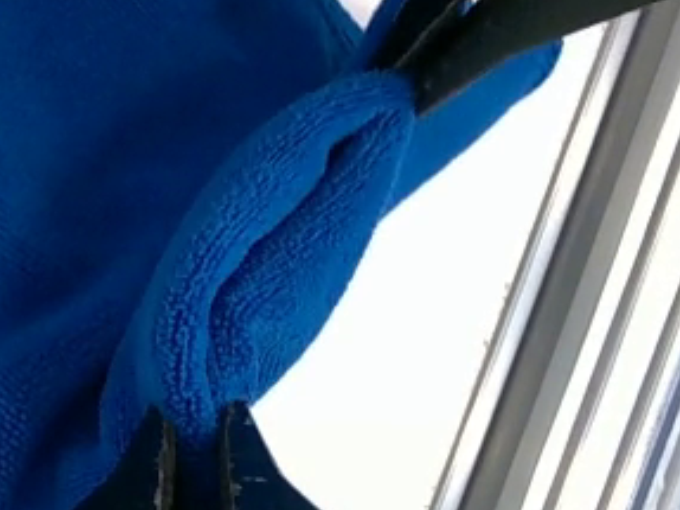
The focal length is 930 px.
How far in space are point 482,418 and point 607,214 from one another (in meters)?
0.080

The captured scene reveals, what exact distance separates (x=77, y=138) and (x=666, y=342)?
0.783 ft

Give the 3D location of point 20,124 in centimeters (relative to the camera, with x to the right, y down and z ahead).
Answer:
(-6.4, -2.7, 18.3)

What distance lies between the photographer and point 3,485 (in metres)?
0.165

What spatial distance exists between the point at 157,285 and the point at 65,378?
44 mm

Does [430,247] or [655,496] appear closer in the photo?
[430,247]

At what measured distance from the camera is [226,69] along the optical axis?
0.679ft

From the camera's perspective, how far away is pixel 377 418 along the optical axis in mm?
266

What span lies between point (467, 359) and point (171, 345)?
0.163 metres

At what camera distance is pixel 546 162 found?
29.4cm

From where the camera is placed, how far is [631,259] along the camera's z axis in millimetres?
332

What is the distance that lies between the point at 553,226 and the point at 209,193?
7.63 inches

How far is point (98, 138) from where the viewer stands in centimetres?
19.3

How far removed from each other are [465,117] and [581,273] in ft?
0.433

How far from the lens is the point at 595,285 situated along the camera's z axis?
325 millimetres

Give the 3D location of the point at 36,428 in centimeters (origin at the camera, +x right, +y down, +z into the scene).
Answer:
(-5.7, 3.2, 17.0)

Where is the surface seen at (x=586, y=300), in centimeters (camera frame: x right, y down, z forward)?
(8.1, 1.5, 32.5)

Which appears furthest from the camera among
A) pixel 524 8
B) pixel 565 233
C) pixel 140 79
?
pixel 565 233

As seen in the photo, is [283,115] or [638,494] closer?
[283,115]

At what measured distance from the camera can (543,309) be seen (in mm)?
325

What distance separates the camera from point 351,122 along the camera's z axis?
0.558ft

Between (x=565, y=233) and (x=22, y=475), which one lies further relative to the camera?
(x=565, y=233)

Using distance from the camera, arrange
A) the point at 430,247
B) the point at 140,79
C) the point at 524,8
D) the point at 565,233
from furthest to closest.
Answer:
the point at 565,233
the point at 430,247
the point at 140,79
the point at 524,8
